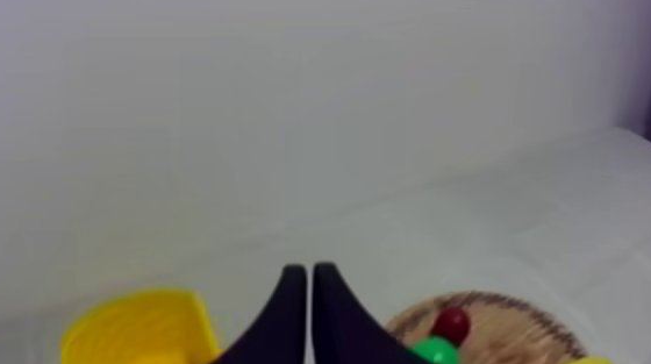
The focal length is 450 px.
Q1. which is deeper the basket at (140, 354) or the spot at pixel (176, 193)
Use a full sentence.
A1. For the basket at (140, 354) versus the spot at pixel (176, 193), the deeper object is the spot at pixel (176, 193).

